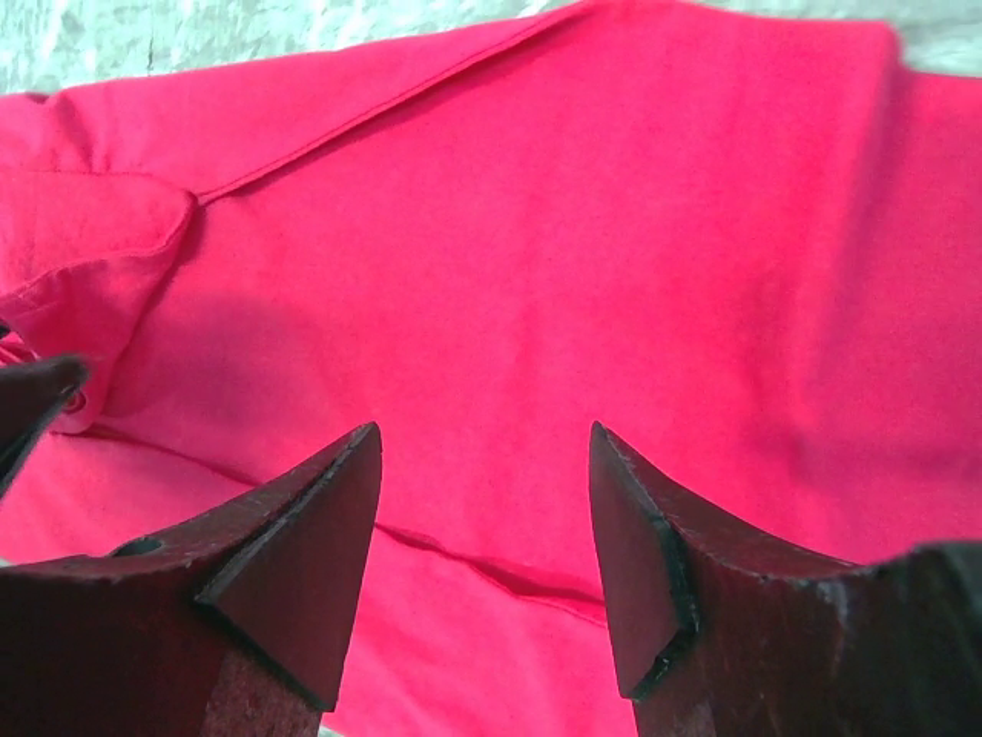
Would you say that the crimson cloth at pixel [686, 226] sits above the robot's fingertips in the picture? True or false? True.
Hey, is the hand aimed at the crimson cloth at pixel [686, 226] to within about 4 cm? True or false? false
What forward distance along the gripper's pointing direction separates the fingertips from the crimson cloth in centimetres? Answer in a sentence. Along the tool axis, the crimson cloth sits beyond the tool tip by 9.8 cm.
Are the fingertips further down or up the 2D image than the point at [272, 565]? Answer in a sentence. The fingertips are further up in the 2D image.
